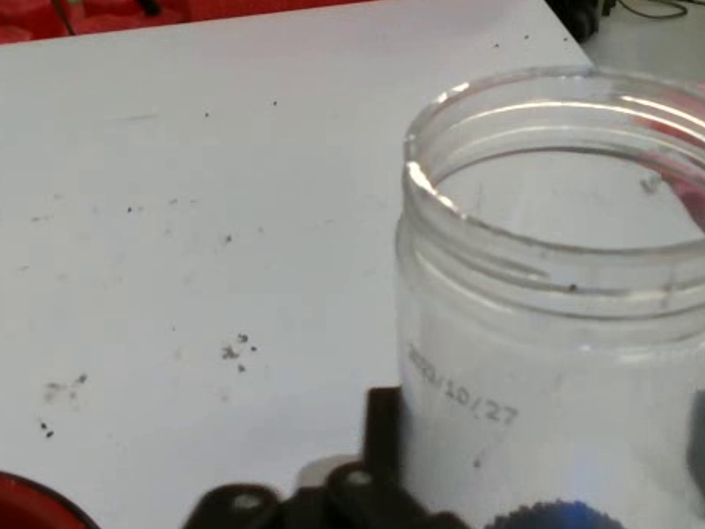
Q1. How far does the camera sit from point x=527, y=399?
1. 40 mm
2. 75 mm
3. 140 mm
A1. 3. 140 mm

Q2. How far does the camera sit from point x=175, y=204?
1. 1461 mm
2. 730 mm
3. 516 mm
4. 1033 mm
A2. 3. 516 mm

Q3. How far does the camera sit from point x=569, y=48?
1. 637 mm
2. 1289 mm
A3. 1. 637 mm

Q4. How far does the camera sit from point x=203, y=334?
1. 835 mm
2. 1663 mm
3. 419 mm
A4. 3. 419 mm

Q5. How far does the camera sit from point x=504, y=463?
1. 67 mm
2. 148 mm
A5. 2. 148 mm

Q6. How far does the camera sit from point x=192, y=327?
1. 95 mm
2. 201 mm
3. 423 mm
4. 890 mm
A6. 3. 423 mm

